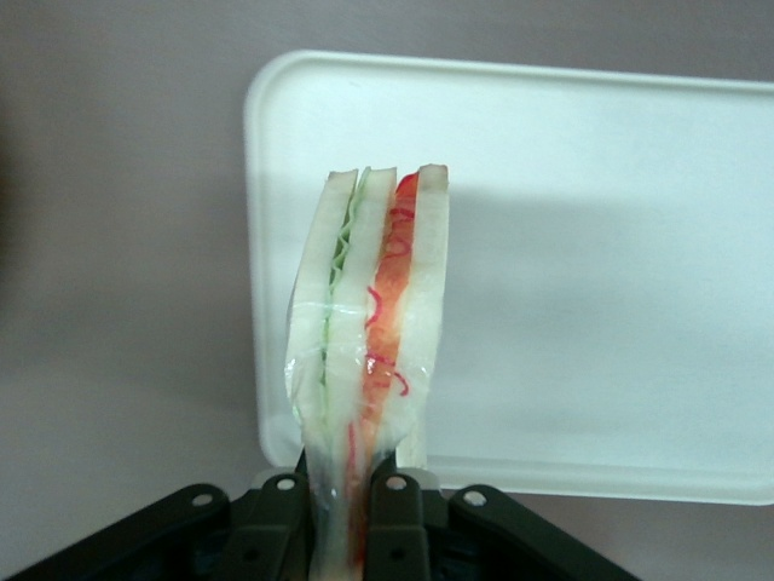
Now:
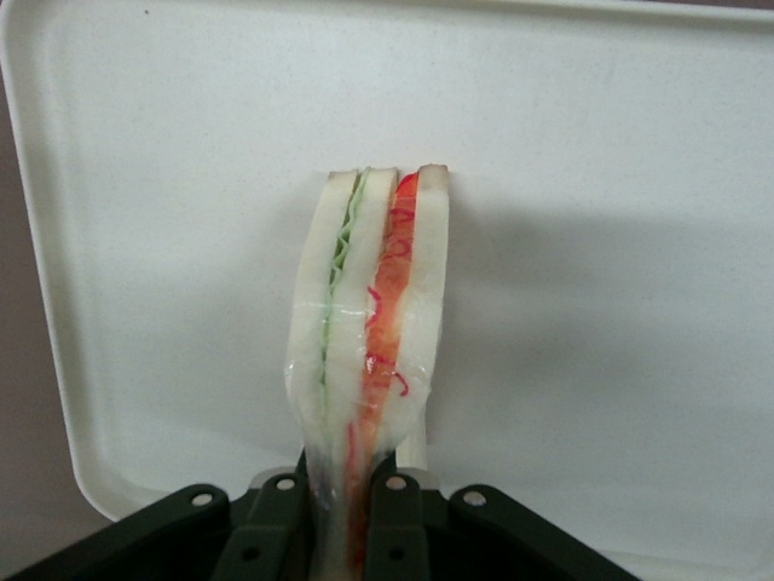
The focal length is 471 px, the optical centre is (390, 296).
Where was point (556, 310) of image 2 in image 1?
[643, 291]
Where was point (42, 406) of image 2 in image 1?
[228, 387]
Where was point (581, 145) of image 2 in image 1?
[667, 173]
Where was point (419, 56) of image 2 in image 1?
[556, 113]
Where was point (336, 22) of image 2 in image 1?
[497, 89]
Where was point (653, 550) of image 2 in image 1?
[703, 466]
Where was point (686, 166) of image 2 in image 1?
[740, 186]
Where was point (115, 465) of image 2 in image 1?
[286, 431]
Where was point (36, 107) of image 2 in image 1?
[259, 154]
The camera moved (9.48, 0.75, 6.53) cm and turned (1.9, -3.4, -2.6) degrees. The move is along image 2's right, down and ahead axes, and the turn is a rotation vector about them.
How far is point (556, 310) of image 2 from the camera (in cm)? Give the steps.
Match in image 1: (643, 291)
Lens distortion: small
Without the rotation = (643, 291) rotated by (-1.9, 3.4, 2.6) degrees = (680, 319)
Disparity in x = 680 - 556 = 124 px
Pixels from centre = 680 - 390 = 290 px
Depth = (focal length * move right - pixels from centre * move ahead) / disparity = (471 * 9.48 - 290 * 6.53) / 124 = (4465.08 - 1893.7) / 124 = 2571.38 / 124 = 20.7 cm
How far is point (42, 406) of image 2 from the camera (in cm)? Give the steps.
Match in image 1: (228, 387)
Lens distortion: small
Without the rotation = (228, 387) rotated by (-1.9, 3.4, 2.6) degrees = (253, 395)
Disparity in x = 253 - 42 = 211 px
Pixels from centre = 253 - 390 = -137 px
Depth = (focal length * move right - pixels from centre * move ahead) / disparity = (471 * 9.48 - (-137) * 6.53) / 211 = (4465.08 - (-894.61)) / 211 = 5359.69 / 211 = 25.4 cm
